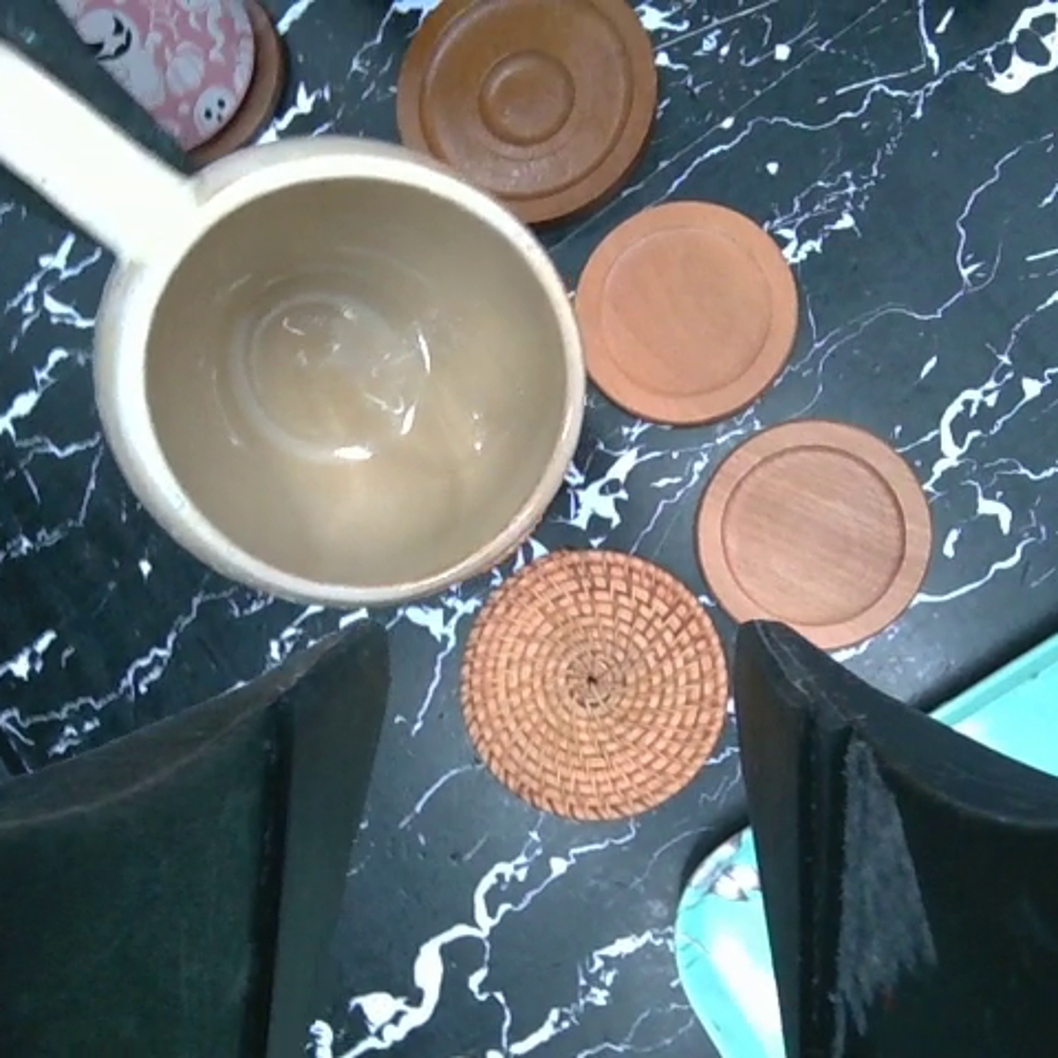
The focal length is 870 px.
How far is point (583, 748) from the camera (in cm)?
34.3
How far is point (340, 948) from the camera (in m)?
0.357
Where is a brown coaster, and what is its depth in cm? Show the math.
Location: (594, 693)
Edge pixels: (594, 552), (594, 818)
Span in the image = 818 - 552 = 266 px
Real span ~ 10.5 cm
Depth = focal length * real span / span in the image = 870 * 10.5 / 266 = 34.3 cm
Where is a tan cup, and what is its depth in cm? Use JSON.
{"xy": [344, 380], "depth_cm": 19.6}
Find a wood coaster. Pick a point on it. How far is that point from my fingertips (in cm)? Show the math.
Where the fingertips would meet: at (560, 635), depth ~ 14.9 cm
Wood coaster: at (686, 296), depth ~ 34.5 cm
Forward = object depth - fingertip depth = 34.5 - 14.9 = 19.6 cm
Right of the fingertips ~ 3.9 cm
Down from the fingertips ~ -11.3 cm
Straight-line distance = sqrt(forward**2 + right**2 + down**2) = sqrt(19.6**2 + 3.9**2 + (-11.3)**2) = 23.0 cm
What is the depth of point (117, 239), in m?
0.153
